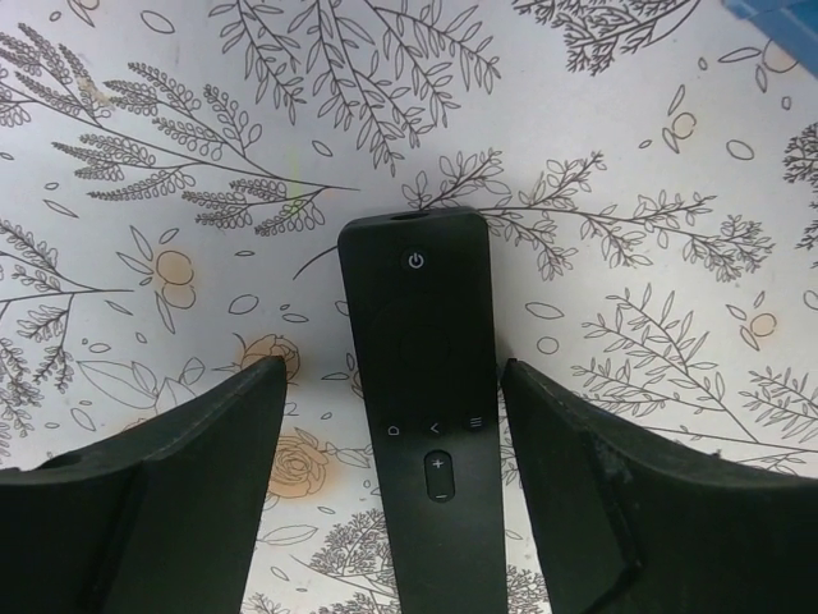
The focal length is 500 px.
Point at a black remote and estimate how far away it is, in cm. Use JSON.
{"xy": [416, 269], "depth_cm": 12.6}
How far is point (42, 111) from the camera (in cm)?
12.6
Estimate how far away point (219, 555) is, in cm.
9.5
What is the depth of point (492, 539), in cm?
15.9
